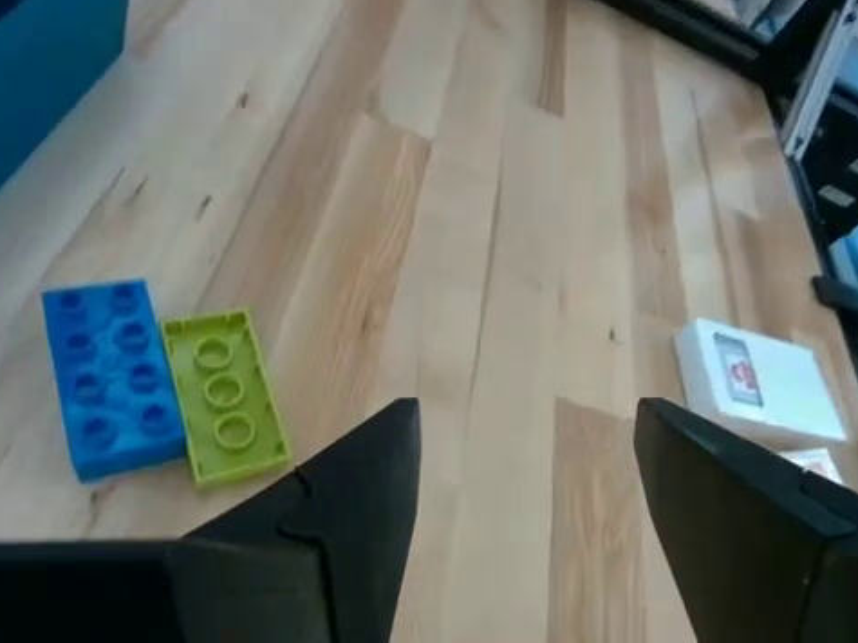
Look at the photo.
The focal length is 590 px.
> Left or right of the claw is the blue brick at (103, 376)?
Should be left.
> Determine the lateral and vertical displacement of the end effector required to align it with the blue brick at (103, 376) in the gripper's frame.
Shift 13.5 cm to the left and 2.6 cm down.
